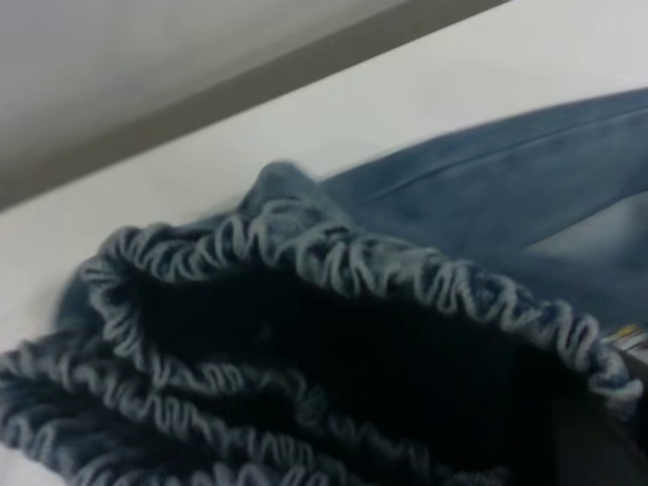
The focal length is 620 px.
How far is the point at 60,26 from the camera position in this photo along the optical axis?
12.18 inches

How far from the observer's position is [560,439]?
0.302ft

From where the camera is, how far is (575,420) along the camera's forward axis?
0.097 m

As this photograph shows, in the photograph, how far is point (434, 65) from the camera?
29.5 centimetres

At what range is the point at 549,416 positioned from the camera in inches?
3.89

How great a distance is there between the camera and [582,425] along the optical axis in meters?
0.096

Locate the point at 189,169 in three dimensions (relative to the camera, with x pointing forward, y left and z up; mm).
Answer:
(292, 66, 38)

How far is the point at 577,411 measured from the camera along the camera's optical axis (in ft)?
0.328

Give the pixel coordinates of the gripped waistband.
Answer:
(333, 262)

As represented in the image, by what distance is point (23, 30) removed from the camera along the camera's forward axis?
1.001ft
